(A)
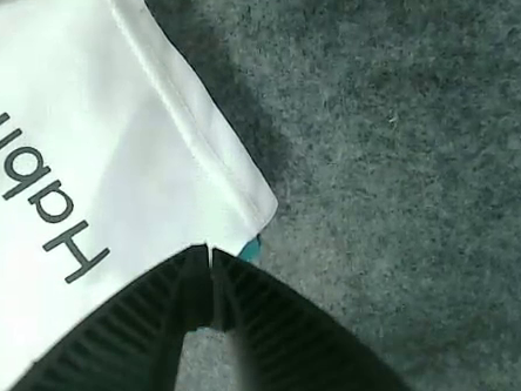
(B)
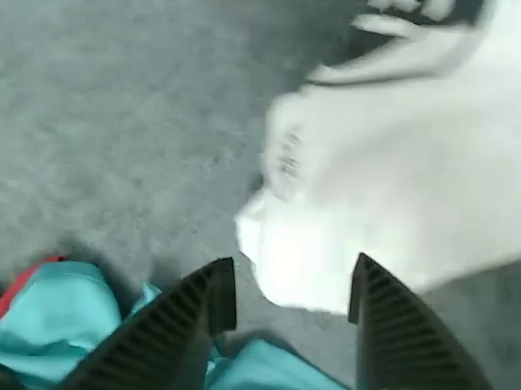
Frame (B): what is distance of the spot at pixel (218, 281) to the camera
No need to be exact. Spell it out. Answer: Twelve centimetres.
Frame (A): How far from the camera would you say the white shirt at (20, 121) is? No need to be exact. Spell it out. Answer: Seventeen centimetres.
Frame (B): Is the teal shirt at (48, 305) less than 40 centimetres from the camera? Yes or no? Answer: Yes.
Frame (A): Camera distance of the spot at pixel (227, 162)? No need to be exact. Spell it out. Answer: Twenty centimetres.
